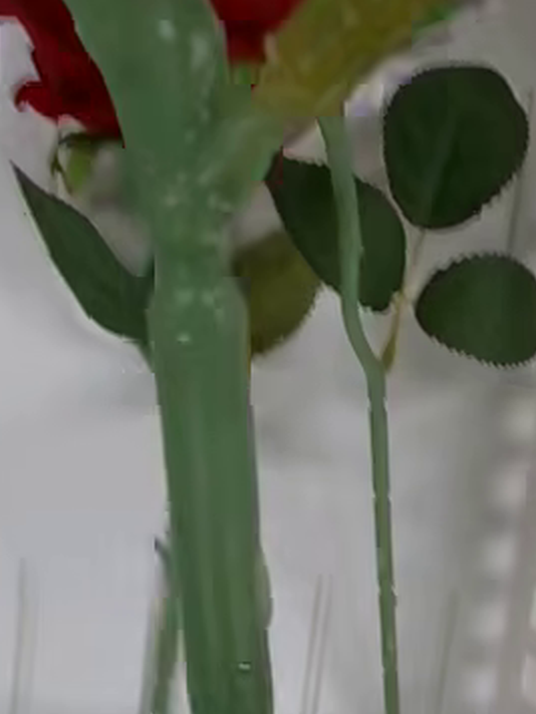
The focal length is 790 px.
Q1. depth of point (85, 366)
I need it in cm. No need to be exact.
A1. Roughly 27 centimetres

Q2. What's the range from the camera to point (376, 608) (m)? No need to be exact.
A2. Roughly 0.28 metres

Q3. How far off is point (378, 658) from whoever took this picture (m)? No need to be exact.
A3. Roughly 0.28 metres

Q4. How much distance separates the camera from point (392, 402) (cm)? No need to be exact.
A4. Roughly 28 centimetres

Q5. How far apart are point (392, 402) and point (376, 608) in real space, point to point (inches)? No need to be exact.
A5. Roughly 3 inches

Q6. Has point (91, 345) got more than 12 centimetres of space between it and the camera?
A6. Yes

